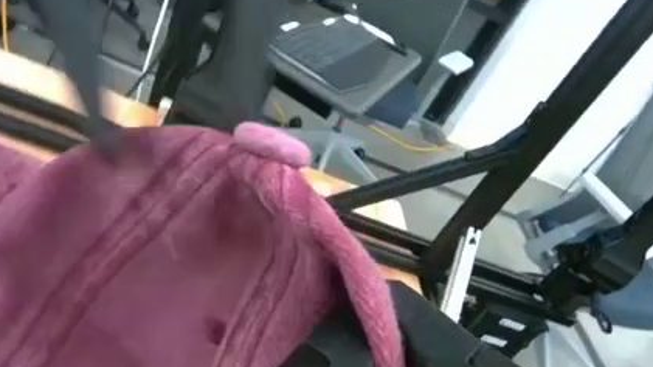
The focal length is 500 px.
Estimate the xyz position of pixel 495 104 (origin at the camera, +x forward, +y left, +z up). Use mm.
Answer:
(3699, -1223, 569)

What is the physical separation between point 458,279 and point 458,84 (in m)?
3.315

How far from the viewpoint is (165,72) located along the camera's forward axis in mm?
1049

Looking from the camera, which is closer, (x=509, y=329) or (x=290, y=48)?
(x=509, y=329)

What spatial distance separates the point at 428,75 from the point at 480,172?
1.951 meters

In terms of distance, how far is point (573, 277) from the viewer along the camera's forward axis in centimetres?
80.1

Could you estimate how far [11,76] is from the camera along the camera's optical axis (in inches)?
27.13

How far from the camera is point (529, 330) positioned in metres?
0.828

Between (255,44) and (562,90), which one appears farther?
(562,90)

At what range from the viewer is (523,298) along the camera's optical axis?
0.812 meters

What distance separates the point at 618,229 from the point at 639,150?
1323 mm

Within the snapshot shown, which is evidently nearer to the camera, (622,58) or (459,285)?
(622,58)

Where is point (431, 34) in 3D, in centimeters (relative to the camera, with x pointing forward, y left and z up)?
(244.2, -50.0, 70.6)

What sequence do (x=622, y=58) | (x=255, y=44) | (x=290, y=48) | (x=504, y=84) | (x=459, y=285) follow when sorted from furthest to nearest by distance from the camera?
(x=504, y=84)
(x=290, y=48)
(x=459, y=285)
(x=622, y=58)
(x=255, y=44)

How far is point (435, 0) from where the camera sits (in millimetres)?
2413

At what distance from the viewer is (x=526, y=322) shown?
32.22 inches

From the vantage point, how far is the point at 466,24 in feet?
12.138

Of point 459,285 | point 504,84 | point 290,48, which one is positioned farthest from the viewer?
point 504,84

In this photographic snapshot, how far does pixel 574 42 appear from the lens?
3367 millimetres

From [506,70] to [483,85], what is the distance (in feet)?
0.619

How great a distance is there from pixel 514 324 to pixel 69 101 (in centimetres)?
76.1

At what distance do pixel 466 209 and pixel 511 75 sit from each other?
10.498 ft

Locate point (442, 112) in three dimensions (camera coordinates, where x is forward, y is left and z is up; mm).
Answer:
(3912, -890, 543)
